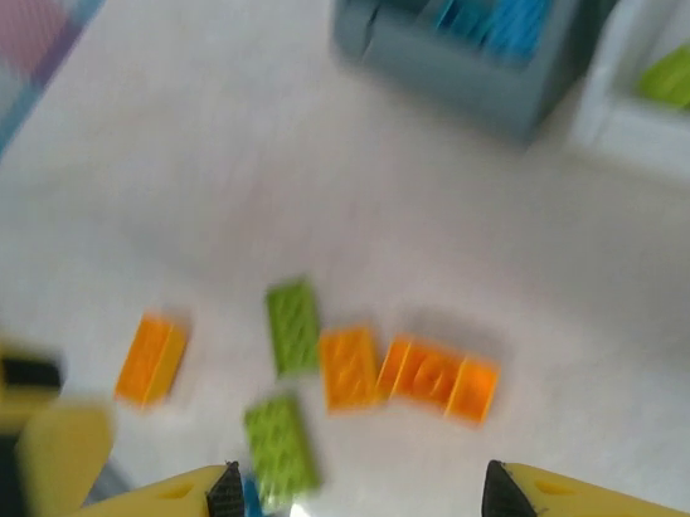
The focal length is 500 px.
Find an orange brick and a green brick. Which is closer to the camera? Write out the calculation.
Orange brick: at (160, 342), depth ≈ 35.2 cm
Green brick: at (286, 472), depth ≈ 29.8 cm
Compare the depths: 29.8 < 35.2
Closer: green brick
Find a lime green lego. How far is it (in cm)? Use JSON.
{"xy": [685, 78], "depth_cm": 26.9}
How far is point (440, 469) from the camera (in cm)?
28.5
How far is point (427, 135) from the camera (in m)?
0.342
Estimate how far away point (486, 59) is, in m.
0.269
